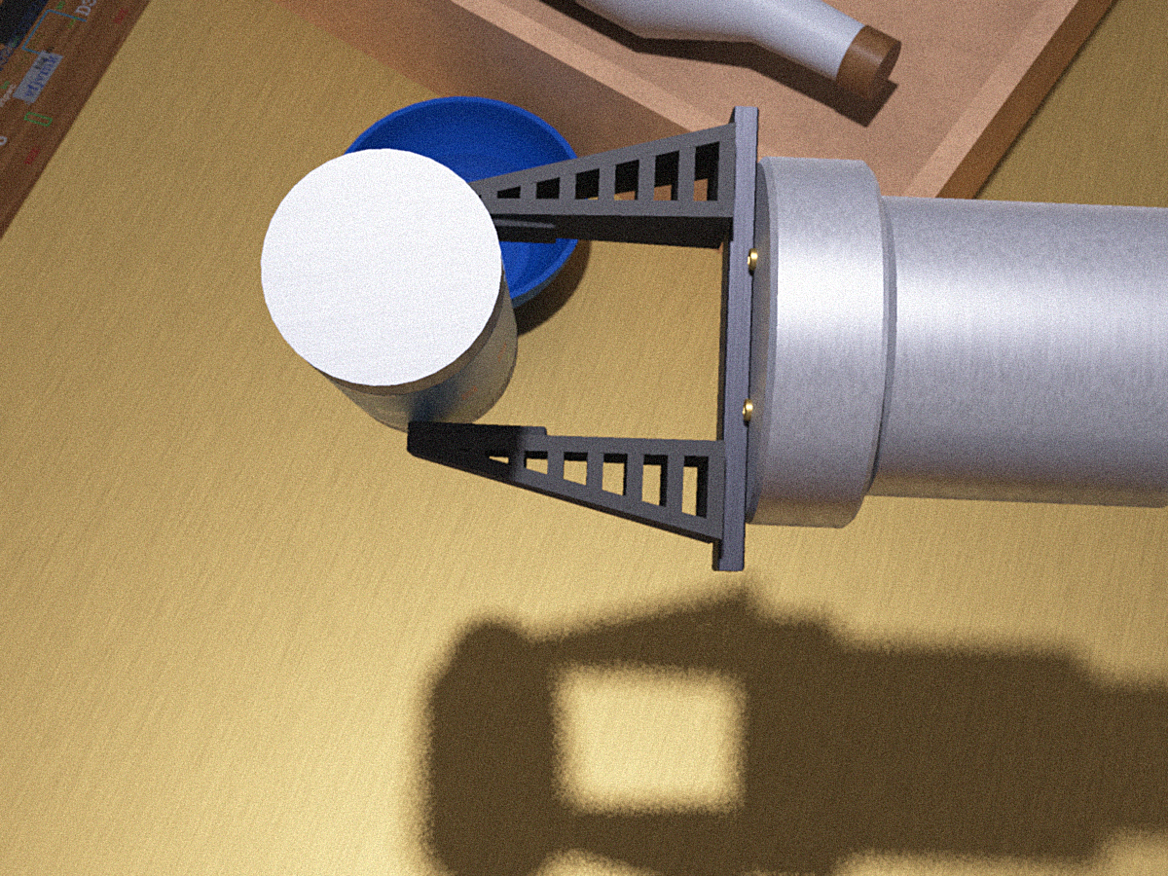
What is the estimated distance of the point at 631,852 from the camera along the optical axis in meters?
0.619

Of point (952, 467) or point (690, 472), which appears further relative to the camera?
point (690, 472)

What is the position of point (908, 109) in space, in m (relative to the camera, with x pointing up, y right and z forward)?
(0.160, 0.158, 0.782)

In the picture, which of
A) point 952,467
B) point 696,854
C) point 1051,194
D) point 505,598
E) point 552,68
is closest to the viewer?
point 952,467

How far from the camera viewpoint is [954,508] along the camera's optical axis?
2.254 ft

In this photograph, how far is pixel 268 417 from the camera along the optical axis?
707mm

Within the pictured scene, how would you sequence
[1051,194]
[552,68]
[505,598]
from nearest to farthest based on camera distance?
[505,598], [552,68], [1051,194]

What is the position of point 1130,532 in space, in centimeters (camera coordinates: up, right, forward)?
(-4.0, 23.2, 68.2)

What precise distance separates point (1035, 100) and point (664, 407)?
0.791 feet

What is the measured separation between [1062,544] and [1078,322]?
36.5 centimetres

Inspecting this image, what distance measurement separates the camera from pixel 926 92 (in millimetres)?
787

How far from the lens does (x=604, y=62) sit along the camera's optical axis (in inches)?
27.69

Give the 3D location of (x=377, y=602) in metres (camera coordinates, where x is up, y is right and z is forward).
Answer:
(-0.068, -0.086, 0.667)

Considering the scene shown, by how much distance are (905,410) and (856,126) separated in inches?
18.41

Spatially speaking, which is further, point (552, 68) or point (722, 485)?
point (552, 68)

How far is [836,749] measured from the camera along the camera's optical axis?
25.12 inches

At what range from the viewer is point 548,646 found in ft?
2.159

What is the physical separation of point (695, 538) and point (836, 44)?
16.76 inches

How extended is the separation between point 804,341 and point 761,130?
469mm

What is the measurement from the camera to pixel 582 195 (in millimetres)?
380

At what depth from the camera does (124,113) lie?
0.785m

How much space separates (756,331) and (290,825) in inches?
14.06

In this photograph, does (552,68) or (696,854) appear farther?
(552,68)
